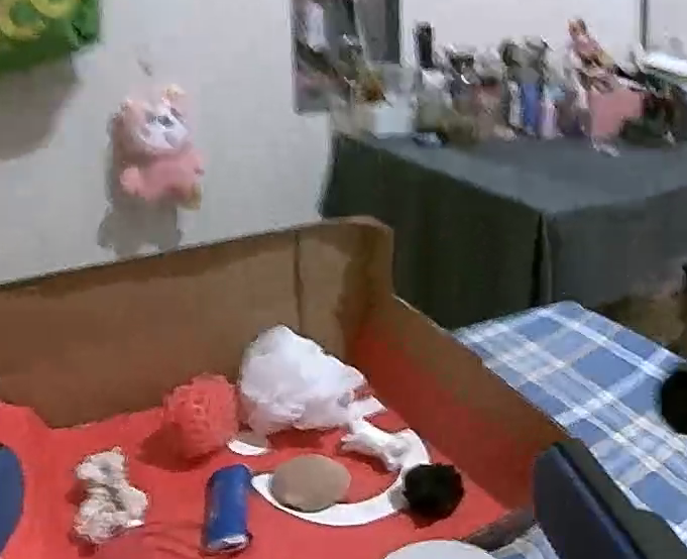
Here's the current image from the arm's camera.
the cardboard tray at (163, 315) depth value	487 mm
